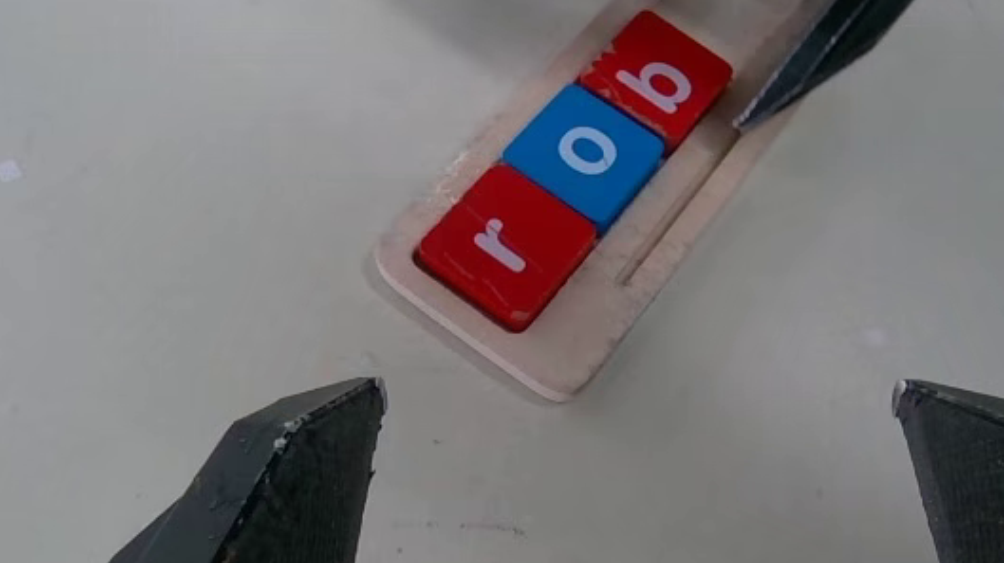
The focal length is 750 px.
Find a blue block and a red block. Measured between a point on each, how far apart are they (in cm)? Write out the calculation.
Blue block: at (583, 150), depth ~ 18.7 cm
Red block: at (655, 72), depth ~ 19.8 cm
Difference across the image ~ 3.1 cm
Depth difference = 19.8 - 18.7 = 1.1 cm
Distance = sqrt(difference across the image**2 + depth difference**2) = sqrt(3.1**2 + 1.1**2) = 3.3 cm
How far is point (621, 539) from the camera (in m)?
0.16
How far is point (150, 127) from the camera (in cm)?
18.4
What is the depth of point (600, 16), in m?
0.21
